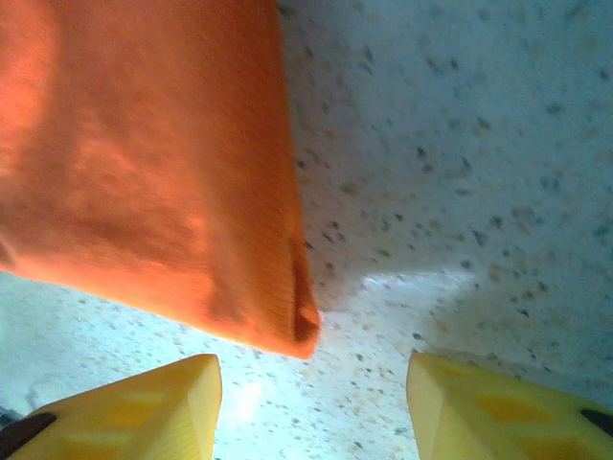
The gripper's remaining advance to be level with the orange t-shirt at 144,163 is 3.6cm.
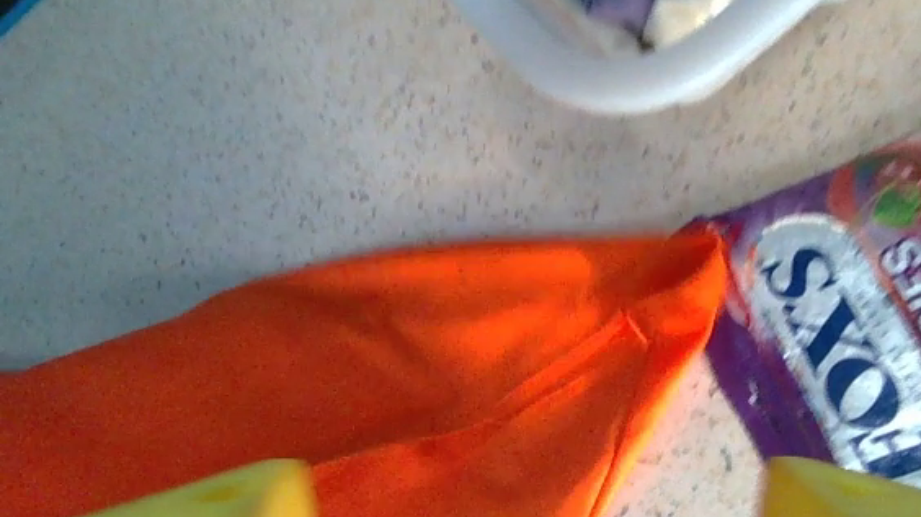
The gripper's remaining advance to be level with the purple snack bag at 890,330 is 8.7cm.
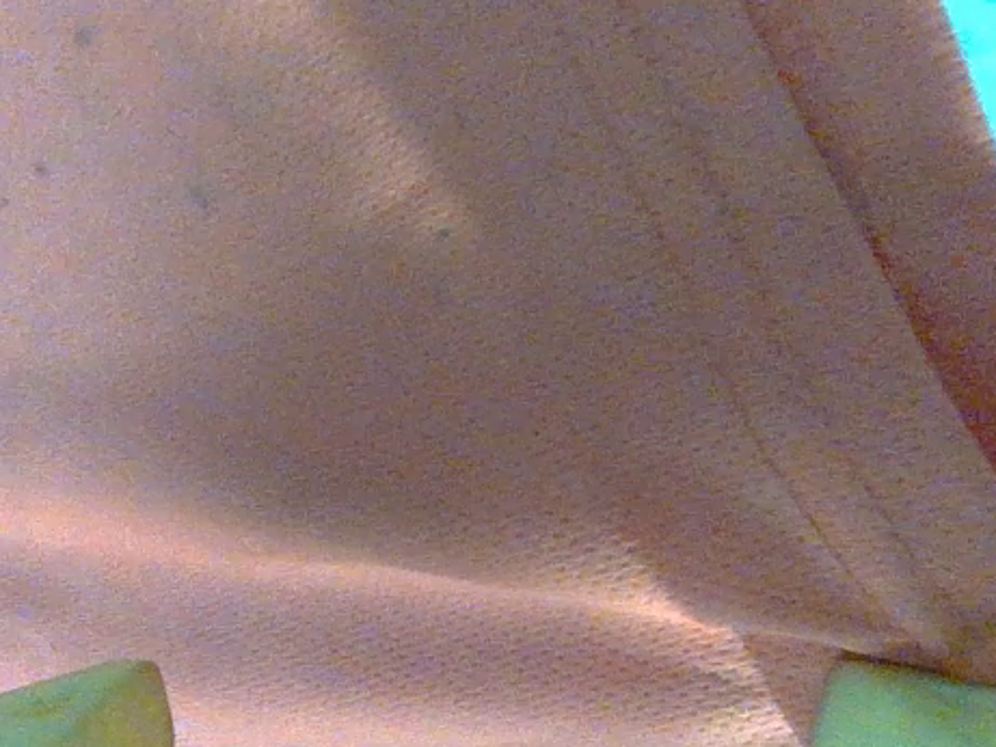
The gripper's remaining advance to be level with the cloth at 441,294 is 2.0cm.
